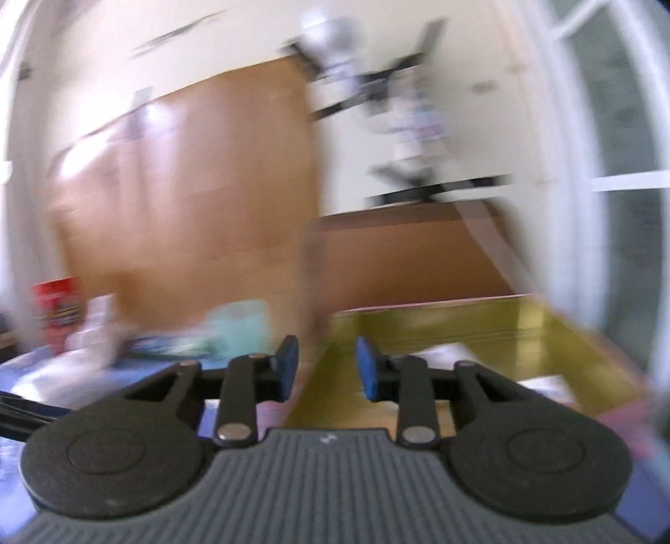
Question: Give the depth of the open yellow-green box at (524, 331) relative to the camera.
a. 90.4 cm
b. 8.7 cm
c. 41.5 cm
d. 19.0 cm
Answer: c. 41.5 cm

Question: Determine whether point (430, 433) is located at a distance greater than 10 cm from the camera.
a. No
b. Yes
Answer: a. No

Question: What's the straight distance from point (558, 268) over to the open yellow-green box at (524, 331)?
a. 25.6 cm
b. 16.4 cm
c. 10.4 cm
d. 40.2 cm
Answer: b. 16.4 cm

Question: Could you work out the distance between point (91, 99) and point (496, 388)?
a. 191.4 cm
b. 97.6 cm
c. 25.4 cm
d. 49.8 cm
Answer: b. 97.6 cm

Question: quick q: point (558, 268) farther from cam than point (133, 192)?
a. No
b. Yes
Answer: a. No

